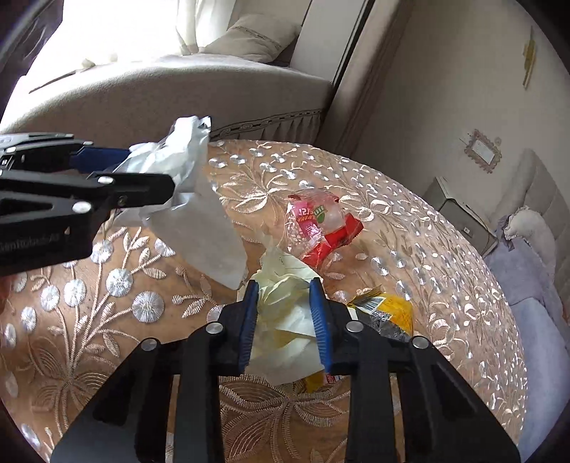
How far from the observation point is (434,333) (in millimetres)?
173

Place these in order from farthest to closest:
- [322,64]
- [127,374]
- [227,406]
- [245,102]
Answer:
[322,64], [245,102], [227,406], [127,374]

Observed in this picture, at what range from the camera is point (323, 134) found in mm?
890

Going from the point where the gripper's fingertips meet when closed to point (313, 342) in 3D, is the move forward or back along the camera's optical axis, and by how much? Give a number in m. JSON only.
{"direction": "back", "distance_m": 0.024}

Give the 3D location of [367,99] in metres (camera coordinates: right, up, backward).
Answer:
(0.366, 0.599, -0.795)

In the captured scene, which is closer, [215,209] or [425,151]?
[215,209]

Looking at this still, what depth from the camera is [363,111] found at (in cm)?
85.6

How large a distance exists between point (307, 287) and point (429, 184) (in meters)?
1.47

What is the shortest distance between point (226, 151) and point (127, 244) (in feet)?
0.66

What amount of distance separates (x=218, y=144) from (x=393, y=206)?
11.61 inches

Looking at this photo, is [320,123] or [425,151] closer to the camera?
[320,123]

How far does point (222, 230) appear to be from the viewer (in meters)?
0.12

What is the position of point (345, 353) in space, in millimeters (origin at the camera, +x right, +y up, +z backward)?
(21, -42, -67)

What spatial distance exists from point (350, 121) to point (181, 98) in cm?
76.6

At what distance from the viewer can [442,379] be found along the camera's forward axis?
46mm

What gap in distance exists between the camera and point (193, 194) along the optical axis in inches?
4.25

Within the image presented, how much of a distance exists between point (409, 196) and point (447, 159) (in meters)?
1.09

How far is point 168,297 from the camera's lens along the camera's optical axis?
136 mm

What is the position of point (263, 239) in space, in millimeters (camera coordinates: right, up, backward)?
(-19, -5, -195)

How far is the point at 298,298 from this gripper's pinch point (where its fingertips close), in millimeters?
11

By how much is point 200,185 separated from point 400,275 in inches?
8.56

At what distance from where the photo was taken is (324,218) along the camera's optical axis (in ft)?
0.59

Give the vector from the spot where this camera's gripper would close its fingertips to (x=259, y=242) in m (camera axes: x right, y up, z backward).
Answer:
(-0.024, 0.029, -0.067)

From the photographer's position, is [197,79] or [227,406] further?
[197,79]

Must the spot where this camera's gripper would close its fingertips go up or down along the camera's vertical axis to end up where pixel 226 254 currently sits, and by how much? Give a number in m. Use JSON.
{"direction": "up", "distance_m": 0.025}

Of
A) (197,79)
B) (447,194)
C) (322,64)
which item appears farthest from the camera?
(447,194)

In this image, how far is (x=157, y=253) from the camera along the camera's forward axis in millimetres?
157
